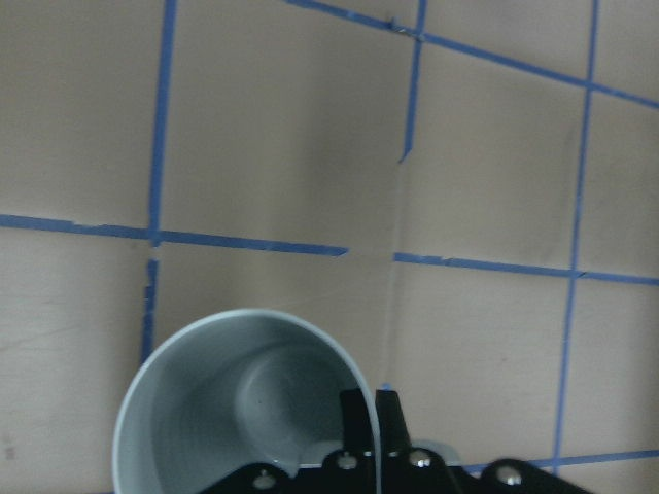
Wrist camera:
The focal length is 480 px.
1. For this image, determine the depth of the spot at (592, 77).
approx. 23.0 in
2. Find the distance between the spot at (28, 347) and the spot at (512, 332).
approx. 19.4 in
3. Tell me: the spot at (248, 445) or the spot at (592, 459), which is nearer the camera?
the spot at (248, 445)
